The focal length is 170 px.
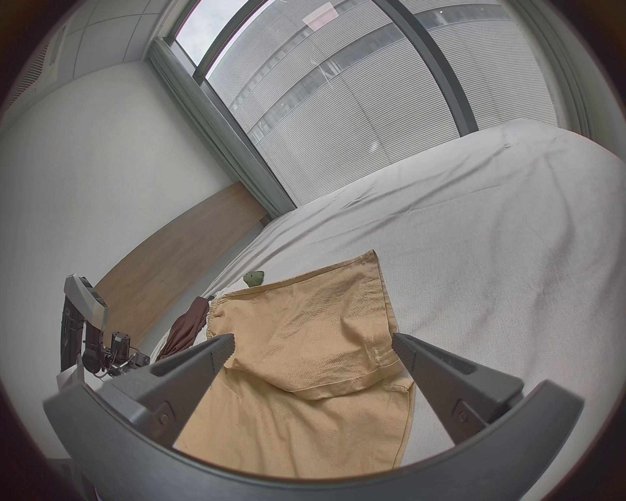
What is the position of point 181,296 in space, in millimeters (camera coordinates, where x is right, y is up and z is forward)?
(-787, -274, 846)

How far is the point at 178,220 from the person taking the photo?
93.0cm

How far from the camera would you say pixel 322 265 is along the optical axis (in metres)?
0.41

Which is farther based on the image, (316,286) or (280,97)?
(280,97)

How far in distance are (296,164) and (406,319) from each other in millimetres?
1322

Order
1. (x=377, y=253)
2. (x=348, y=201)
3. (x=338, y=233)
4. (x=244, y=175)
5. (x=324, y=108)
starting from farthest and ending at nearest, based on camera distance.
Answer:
(x=244, y=175), (x=324, y=108), (x=348, y=201), (x=338, y=233), (x=377, y=253)

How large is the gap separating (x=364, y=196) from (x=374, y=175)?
0.30 metres

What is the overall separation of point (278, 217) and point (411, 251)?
1307mm

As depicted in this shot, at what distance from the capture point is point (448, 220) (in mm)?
265

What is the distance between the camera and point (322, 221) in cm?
66.6

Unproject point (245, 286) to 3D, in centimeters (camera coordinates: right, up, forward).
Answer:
(-21.6, -11.5, 52.2)

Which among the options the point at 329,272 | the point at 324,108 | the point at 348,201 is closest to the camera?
the point at 329,272

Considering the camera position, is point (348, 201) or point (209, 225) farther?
point (209, 225)

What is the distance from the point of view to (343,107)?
86.0 cm

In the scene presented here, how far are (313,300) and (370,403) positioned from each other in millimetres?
191

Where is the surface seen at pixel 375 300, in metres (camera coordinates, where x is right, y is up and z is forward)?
(0.091, -0.071, 0.231)

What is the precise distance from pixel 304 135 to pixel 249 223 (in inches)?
31.42

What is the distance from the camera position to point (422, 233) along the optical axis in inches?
11.20

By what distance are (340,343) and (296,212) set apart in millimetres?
1064

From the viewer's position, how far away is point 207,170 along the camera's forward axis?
119.4cm

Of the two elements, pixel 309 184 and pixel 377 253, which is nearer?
pixel 377 253

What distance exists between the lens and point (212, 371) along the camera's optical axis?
64mm

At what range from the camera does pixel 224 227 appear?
3.809 ft
